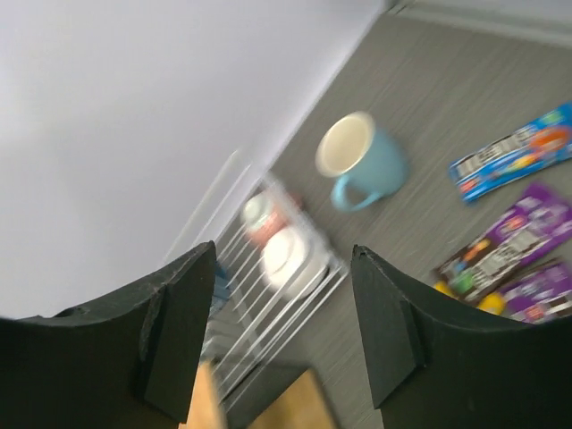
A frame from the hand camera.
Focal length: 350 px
What's the sideways correction so the jaws line up with the mug at pixel (362, 170)?
9.0 centimeters to the right

How far does the hand have to reach forward to get level with the mug at pixel (362, 170)?
22.4 centimeters

